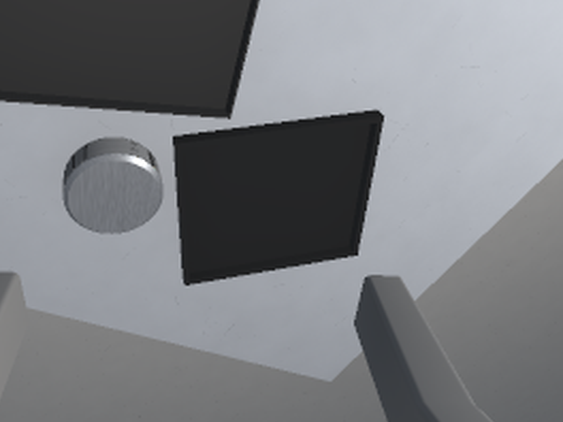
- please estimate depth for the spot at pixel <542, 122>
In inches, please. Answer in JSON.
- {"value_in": 23.0}
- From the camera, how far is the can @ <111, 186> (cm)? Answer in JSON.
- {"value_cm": 41.2}
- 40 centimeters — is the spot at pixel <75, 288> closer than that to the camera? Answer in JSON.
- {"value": false}
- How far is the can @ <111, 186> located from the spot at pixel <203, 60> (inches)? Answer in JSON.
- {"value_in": 5.1}
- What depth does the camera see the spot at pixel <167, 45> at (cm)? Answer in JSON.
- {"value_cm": 38.6}
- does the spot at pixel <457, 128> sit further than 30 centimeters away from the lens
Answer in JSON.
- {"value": true}
